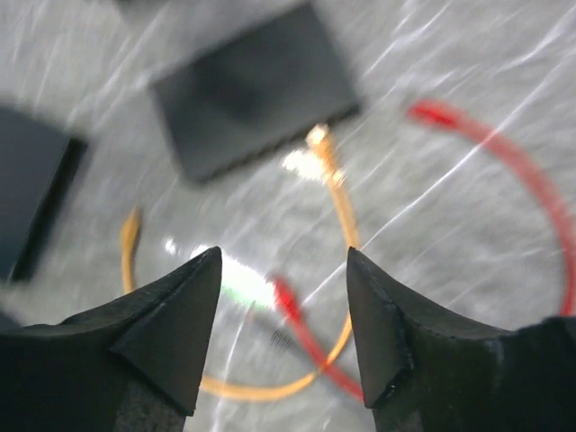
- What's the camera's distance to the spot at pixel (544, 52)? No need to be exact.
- 0.27 m
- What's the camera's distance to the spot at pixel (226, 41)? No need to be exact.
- 0.30 m
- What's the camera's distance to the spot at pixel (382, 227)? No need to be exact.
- 0.28 m
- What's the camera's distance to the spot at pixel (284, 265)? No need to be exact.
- 0.30 m
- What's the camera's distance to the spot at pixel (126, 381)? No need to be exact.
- 0.07 m
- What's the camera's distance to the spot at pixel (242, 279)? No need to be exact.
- 0.30 m
